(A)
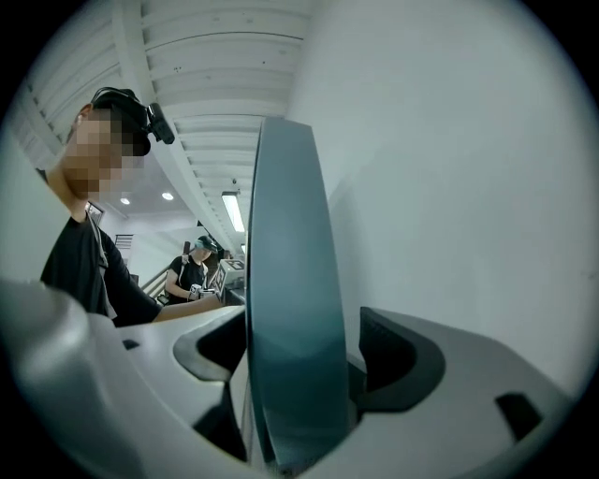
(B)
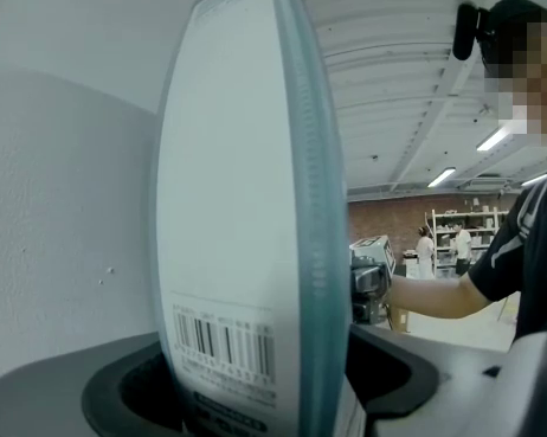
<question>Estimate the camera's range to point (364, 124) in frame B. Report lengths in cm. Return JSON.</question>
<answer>{"result_cm": 219.4}</answer>
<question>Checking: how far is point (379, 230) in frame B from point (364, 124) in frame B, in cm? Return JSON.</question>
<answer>{"result_cm": 369.4}</answer>
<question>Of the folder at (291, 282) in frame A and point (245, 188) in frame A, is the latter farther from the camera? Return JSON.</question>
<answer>{"result": true}</answer>
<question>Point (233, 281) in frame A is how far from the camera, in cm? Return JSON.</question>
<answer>{"result_cm": 27.8}</answer>
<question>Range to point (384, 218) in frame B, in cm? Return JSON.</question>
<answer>{"result_cm": 489.8}</answer>
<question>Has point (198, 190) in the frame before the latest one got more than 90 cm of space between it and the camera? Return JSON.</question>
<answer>{"result": true}</answer>
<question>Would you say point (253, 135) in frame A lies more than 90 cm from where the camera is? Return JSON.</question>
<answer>{"result": true}</answer>
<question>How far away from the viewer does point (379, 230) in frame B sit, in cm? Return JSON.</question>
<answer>{"result_cm": 489.2}</answer>
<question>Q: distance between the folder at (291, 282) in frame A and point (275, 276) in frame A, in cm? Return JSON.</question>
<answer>{"result_cm": 1.2}</answer>
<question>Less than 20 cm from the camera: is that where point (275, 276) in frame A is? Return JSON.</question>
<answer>{"result": true}</answer>
